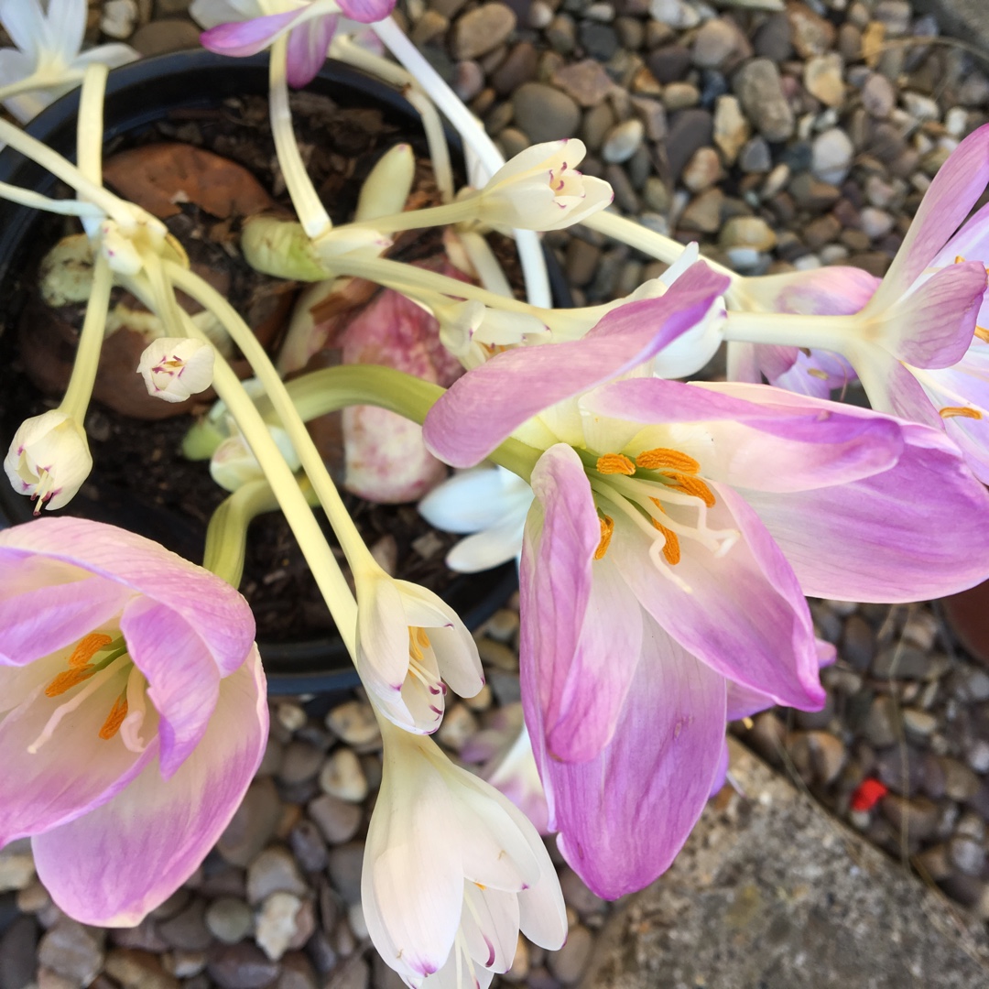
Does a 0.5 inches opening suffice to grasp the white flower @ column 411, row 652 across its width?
No.
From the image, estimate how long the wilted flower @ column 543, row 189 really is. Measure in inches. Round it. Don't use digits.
One inch.
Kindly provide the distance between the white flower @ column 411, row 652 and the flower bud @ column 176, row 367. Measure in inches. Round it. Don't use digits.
Three inches.
